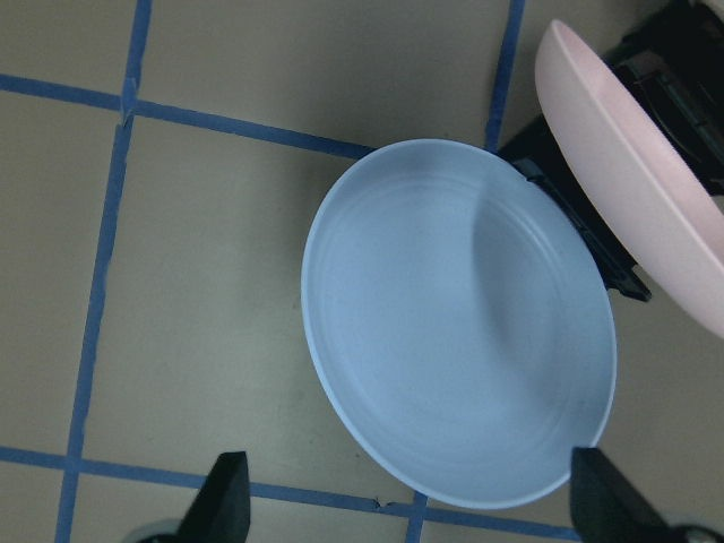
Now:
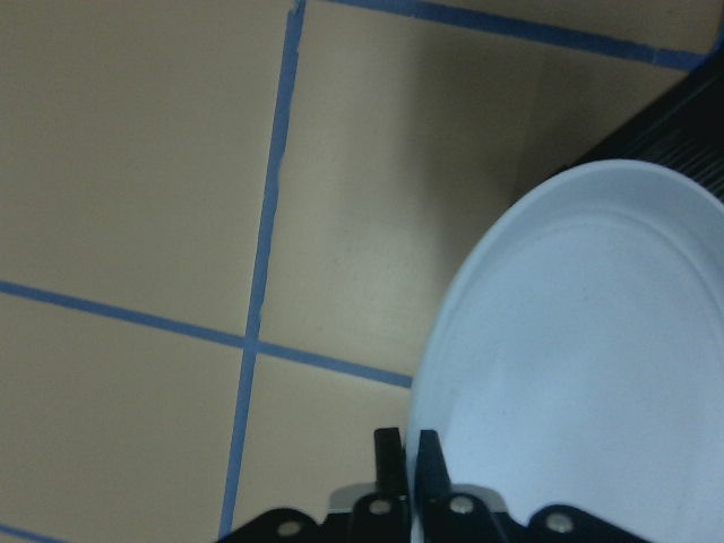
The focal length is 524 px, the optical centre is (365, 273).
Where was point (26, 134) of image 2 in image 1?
out of view
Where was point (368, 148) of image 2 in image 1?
[196, 255]
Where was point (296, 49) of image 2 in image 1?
[123, 163]
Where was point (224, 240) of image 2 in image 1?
[44, 351]
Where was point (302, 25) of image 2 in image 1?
[129, 142]
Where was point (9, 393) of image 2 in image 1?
out of view
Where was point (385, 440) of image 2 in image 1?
on the gripper
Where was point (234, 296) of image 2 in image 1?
[54, 412]
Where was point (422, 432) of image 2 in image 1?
on the gripper
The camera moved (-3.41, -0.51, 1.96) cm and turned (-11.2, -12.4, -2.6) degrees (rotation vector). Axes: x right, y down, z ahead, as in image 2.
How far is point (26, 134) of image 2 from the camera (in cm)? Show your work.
In image 1: out of view, so can't triangulate
Estimated depth ≈ 35.9 cm
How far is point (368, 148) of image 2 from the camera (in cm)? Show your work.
In image 1: (196, 255)
Lens distortion: small
With the camera's turn undone = (196, 255) rotated by (11.2, 12.4, 2.6) degrees = (316, 148)
Parallax in x = 316 − 368 = -52 px
Pixels from centre = 316 − 365 = -49 px
Depth = (focal length × move right − pixels from centre × move ahead) ÷ parallax = (524 × (-3.41) − (-49) × 1.96) ÷ (-52) = (-1786.84 − (-96.04)) ÷ (-52) = -1690.8 ÷ (-52) = 32.5 cm
